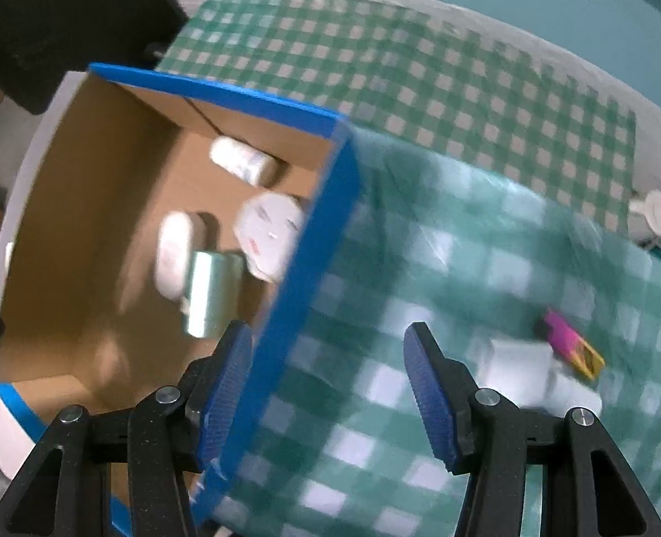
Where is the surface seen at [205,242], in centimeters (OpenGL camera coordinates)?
(-10.6, 2.2, -27.9)

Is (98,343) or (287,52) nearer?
(98,343)

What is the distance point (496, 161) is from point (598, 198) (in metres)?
0.24

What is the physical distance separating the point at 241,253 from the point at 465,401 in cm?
22.9

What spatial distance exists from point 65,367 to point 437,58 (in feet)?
2.66

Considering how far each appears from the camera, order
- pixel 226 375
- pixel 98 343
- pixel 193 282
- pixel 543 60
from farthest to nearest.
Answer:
pixel 543 60
pixel 98 343
pixel 193 282
pixel 226 375

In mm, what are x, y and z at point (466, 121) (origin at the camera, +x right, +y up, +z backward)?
(268, 283, -590)

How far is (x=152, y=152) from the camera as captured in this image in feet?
0.97

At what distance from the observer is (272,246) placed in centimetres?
24.8

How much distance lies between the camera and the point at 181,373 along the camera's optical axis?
0.27 meters

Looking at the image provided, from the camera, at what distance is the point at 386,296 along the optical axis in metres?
0.26

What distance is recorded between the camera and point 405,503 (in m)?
0.24

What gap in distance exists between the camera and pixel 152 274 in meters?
0.29

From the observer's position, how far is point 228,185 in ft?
0.92

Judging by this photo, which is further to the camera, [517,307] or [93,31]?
[93,31]

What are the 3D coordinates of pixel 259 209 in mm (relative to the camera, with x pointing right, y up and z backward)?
(-53, 44, -252)

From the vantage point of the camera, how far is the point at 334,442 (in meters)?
0.25

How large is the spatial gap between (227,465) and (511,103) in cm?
74.7

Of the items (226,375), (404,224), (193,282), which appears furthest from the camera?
(404,224)

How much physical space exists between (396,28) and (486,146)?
0.32 metres

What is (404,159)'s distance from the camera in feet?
0.85

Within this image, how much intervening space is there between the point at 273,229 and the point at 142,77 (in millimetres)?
148

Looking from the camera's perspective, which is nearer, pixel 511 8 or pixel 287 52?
pixel 511 8
